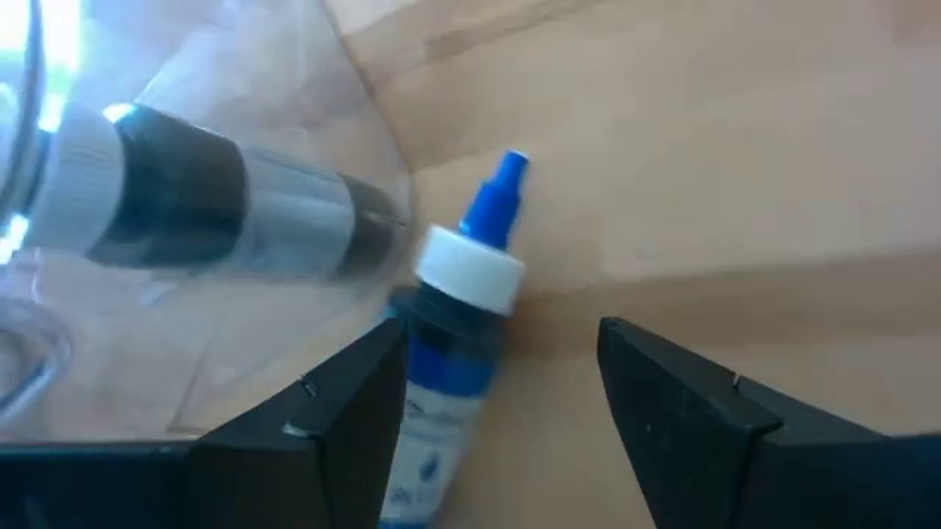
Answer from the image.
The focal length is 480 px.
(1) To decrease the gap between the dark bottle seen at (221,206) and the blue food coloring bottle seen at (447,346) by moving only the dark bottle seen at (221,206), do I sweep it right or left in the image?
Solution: Right.
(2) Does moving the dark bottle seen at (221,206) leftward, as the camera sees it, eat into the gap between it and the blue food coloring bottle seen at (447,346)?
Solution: No.
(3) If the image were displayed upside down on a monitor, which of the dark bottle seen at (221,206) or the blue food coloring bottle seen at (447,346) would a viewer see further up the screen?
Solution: The blue food coloring bottle.
